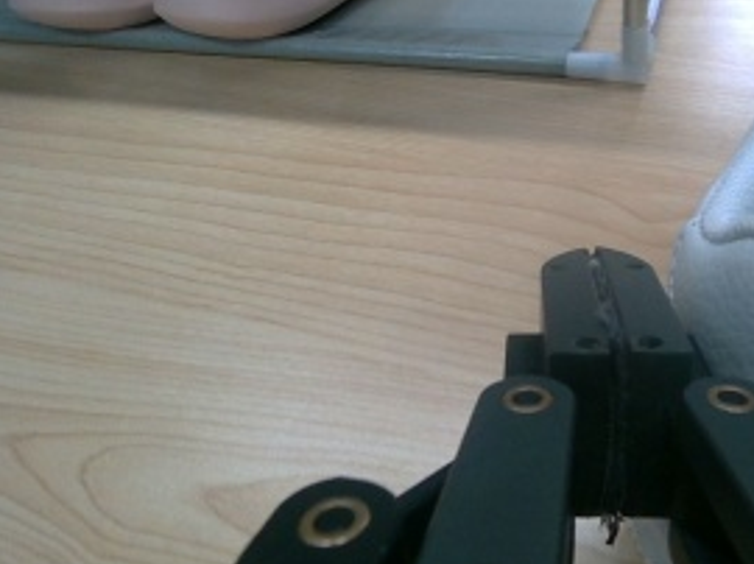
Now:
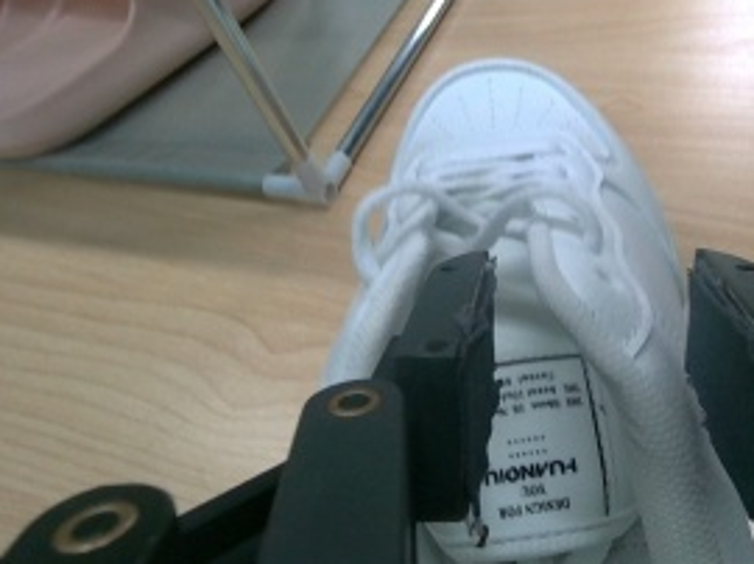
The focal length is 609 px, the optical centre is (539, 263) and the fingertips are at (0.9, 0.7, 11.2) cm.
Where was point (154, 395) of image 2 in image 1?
[515, 264]
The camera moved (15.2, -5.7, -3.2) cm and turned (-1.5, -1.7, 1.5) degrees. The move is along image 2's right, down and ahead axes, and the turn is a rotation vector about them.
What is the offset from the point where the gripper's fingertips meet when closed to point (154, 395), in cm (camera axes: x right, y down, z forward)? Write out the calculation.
Same point in image 1: (515, 264)
Lens distortion: small
Without the rotation = (515, 264) rotated by (1.5, 1.7, -1.5) degrees = (533, 248)
Disparity in x = 533 - 154 = 379 px
Pixels from centre = 533 - 539 = -6 px
Depth = (focal length * move right - pixels from centre * move ahead) / disparity = (609 * 15.2 - (-6) * (-3.2)) / 379 = (9256.8 - 19.2) / 379 = 9237.6 / 379 = 24.4 cm
Right of the camera ≈ -15.6 cm
Down from the camera ≈ 5.3 cm
Offset = (right, down, depth) - fingertips = (-15.6, 5.3, 24.4) - (0.9, 0.7, 11.2) = (-16.5, 4.6, 13.2) cm
Between the fingers? no
